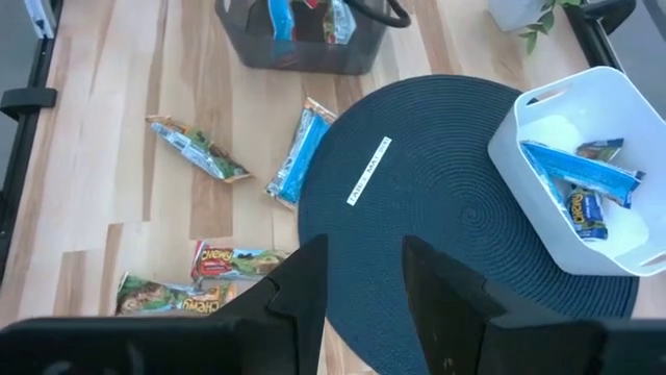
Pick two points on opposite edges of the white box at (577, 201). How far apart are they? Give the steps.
Physical span ≈ 21.1 cm
Opposite edges: (577, 74), (577, 273)
Span in the image = 273 - 74 = 199 px
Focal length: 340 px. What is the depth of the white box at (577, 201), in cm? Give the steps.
Depth = focal length * physical span / span in the image = 340 * 21.1 / 199 = 36.1 cm
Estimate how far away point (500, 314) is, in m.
0.059
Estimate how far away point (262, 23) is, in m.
0.455
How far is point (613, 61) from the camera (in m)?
0.459
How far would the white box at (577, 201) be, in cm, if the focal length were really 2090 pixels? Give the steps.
Depth = focal length * physical span / span in the image = 2090 * 21.1 / 199 = 221.6 cm
